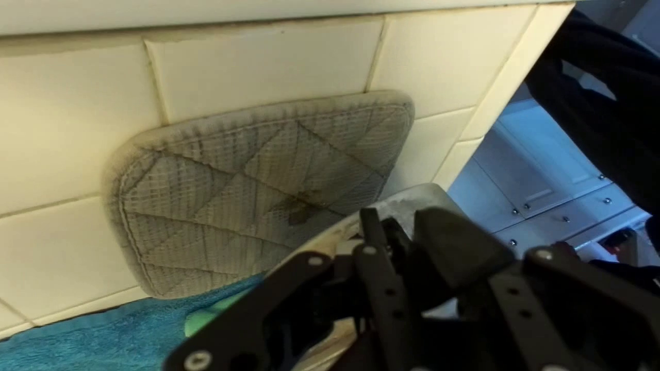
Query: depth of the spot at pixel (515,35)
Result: 0.244 m
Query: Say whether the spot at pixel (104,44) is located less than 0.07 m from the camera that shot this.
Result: Nope
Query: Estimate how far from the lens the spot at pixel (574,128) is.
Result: 1.448 m
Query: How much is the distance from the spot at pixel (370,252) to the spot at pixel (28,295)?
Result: 0.227 m
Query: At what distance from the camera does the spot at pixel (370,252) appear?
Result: 0.127 m
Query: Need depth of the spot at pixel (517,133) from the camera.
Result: 2.011 m
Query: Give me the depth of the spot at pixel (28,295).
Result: 0.230 m
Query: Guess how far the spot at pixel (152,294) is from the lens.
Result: 0.276 m
